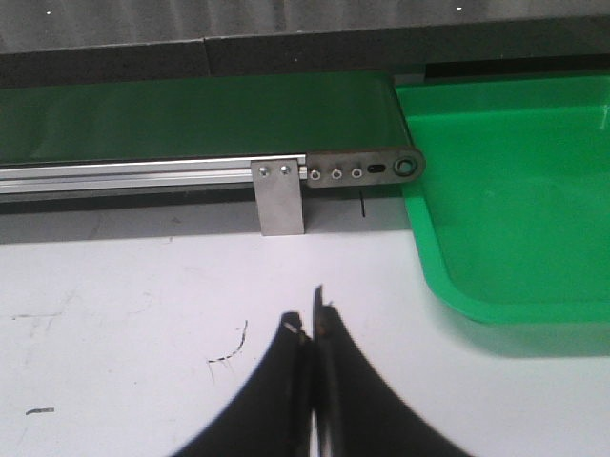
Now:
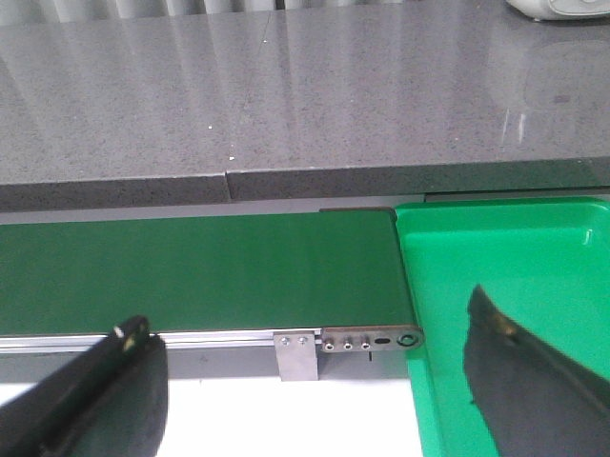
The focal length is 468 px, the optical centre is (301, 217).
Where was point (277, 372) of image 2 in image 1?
[259, 227]
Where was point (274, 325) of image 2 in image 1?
[250, 152]
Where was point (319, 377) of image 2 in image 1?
[306, 230]
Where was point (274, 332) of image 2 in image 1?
[251, 161]
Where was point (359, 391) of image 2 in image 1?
[350, 242]
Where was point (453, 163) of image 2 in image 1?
[455, 23]
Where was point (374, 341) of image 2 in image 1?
[366, 168]
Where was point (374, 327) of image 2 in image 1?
[366, 149]
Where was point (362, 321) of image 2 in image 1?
[353, 147]
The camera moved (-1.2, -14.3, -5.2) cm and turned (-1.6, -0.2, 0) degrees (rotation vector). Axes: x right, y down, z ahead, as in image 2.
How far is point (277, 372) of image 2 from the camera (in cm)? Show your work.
Match in image 1: (259, 227)
Lens distortion: small
Corrected for the turn = (259, 227) rotated by (1.6, 0.2, 0) degrees = (261, 214)
Disparity in y = 214 - 372 = -158 px
Pixels from centre = 214 - 217 = -3 px
Depth = (focal length × move down - pixels from centre × move ahead) / disparity = (468 × (-14.3) - (-3) × (-5.2)) / (-158) = (-6692.4 - 15.6) / (-158) = -6708 / (-158) = 42.5 cm
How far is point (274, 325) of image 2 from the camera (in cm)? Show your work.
Match in image 1: (250, 152)
Lens distortion: small
Corrected for the turn = (250, 152) rotated by (1.6, 0.2, 0) degrees = (251, 139)
Disparity in y = 139 - 325 = -186 px
Pixels from centre = 139 - 217 = -78 px
Depth = (focal length × move down - pixels from centre × move ahead) / disparity = (468 × (-14.3) - (-78) × (-5.2)) / (-186) = (-6692.4 - 405.6) / (-186) = -7098 / (-186) = 38.2 cm
